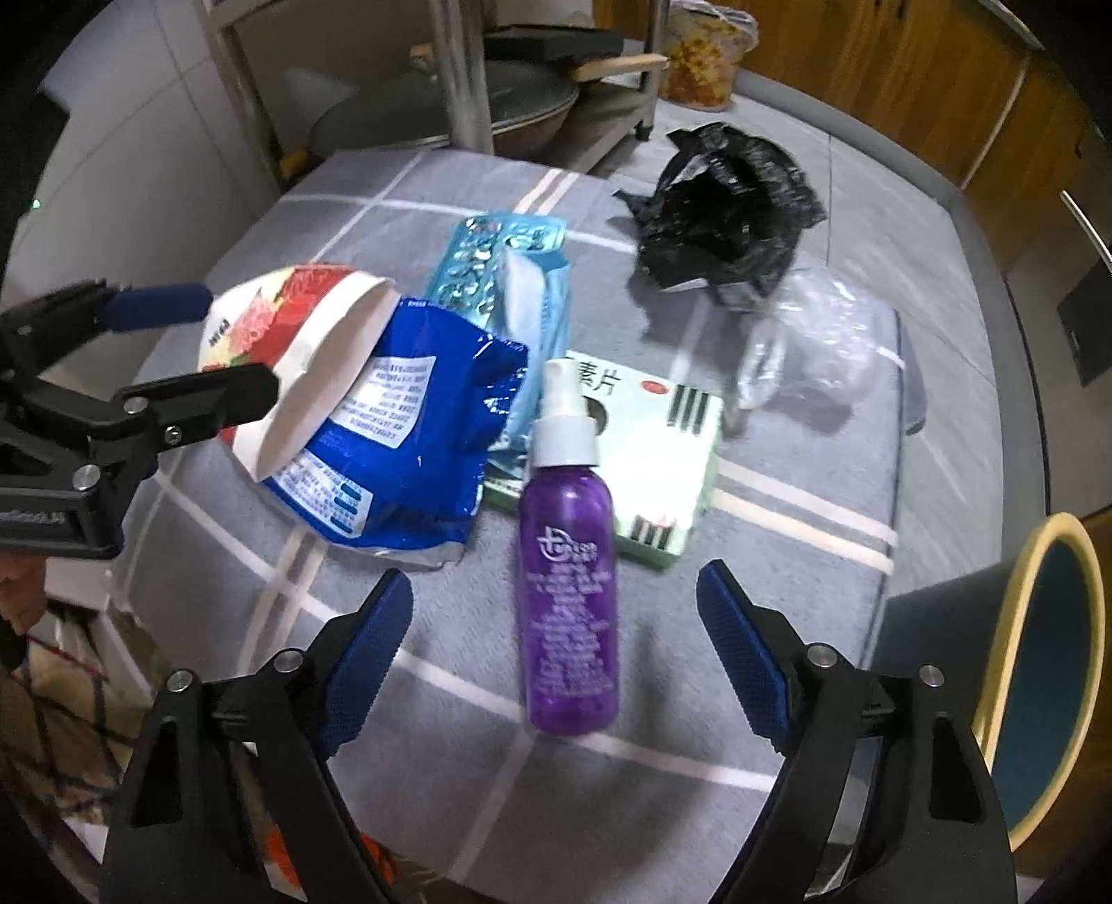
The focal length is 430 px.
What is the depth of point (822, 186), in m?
0.655
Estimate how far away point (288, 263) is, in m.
0.240
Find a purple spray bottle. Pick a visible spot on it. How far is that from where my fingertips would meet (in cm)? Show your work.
Where the fingertips would meet: at (560, 577), depth ≈ 12.9 cm
Purple spray bottle: at (565, 513), depth ≈ 13.0 cm
Forward = object depth - fingertip depth = 13.0 - 12.9 = 0.1 cm
Right of the fingertips ≈ 0.1 cm
Down from the fingertips ≈ -2.0 cm
Total distance = √(forward² + right² + down²) = √(0.1² + 0.1² + (-2.0)²) = 2.0 cm
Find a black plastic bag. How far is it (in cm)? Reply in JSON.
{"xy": [731, 205], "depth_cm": 16.6}
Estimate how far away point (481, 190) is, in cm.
25.7
